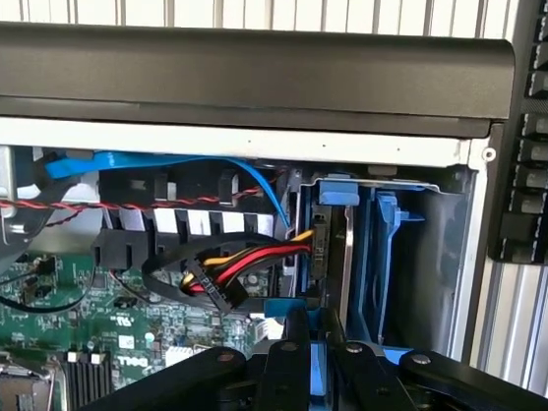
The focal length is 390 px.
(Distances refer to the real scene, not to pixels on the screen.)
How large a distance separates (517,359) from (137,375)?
34.0 cm

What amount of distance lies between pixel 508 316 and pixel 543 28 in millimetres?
231

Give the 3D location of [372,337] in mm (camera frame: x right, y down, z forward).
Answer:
(52, 70, 200)

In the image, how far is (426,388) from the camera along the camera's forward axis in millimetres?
94

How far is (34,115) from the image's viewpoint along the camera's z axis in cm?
15.6

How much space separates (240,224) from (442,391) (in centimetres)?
15.5

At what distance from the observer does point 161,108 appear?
0.491ft

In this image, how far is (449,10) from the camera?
0.972ft

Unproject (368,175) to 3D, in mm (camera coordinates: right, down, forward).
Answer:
(40, -13, 163)

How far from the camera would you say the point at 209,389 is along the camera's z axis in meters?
0.09

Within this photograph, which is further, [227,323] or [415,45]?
[227,323]

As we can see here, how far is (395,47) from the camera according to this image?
0.14 m

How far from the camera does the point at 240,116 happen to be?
0.485ft

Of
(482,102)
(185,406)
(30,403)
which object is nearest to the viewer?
(185,406)

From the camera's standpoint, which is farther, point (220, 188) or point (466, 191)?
point (220, 188)

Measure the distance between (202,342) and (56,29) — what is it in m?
0.26

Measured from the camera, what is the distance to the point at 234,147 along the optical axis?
0.15m

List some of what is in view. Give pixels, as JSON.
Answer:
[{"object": "disk", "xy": [321, 376]}]
